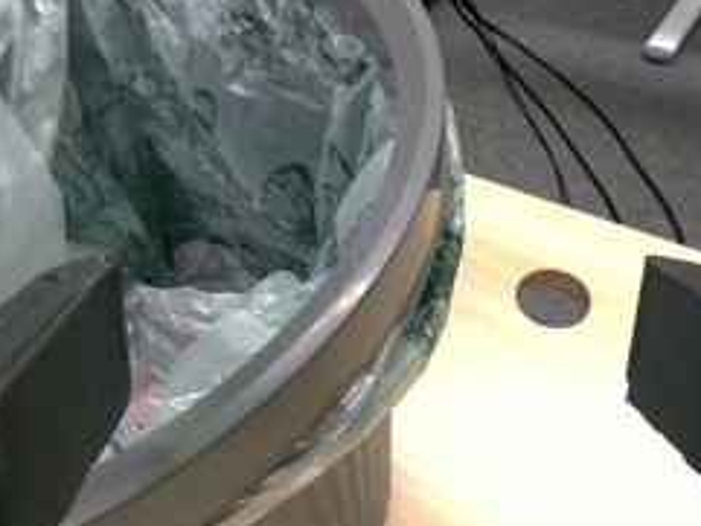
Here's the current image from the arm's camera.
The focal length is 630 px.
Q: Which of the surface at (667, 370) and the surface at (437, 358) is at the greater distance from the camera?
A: The surface at (437, 358).
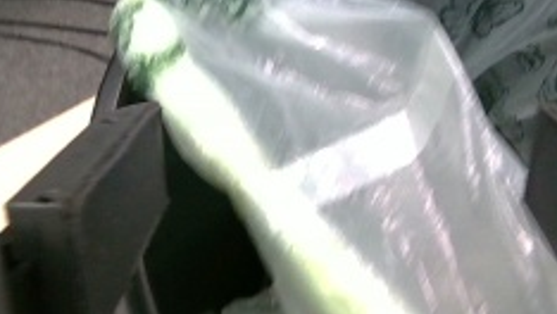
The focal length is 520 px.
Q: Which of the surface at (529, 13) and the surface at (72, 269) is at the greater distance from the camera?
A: The surface at (529, 13).
